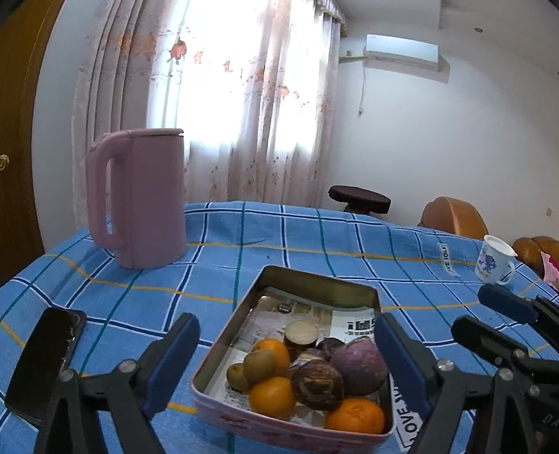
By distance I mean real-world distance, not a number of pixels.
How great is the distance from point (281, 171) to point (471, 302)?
1683 millimetres

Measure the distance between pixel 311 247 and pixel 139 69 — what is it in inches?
37.31

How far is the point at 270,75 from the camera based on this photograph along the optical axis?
1.382 m

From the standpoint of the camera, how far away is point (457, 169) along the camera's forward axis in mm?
1995

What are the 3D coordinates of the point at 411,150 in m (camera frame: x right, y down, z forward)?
(1.393, -0.853, 2.212)

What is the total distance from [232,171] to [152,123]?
65.4 cm

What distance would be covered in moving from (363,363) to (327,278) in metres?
0.143

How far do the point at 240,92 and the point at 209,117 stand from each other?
0.288m

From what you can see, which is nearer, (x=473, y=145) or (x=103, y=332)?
(x=103, y=332)

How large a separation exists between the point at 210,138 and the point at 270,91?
58.2 centimetres

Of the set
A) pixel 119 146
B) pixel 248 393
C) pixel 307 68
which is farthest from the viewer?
pixel 307 68

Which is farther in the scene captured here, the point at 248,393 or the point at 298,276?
the point at 298,276

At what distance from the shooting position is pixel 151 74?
2.496 feet

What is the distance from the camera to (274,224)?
47.3cm

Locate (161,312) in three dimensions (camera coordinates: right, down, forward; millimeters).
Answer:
(-140, 98, 247)

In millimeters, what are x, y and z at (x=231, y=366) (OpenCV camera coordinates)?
(-42, 117, 177)

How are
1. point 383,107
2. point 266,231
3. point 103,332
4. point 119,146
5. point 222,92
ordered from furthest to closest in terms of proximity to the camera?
point 383,107 > point 222,92 > point 266,231 > point 119,146 > point 103,332

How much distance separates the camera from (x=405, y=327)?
0.876 feet

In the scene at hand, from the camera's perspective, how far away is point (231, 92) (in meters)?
1.205

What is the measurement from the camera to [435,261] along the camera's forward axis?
1.530ft

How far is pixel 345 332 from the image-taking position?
258 mm

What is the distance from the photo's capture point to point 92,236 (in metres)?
0.254

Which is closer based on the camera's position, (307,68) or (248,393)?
(248,393)
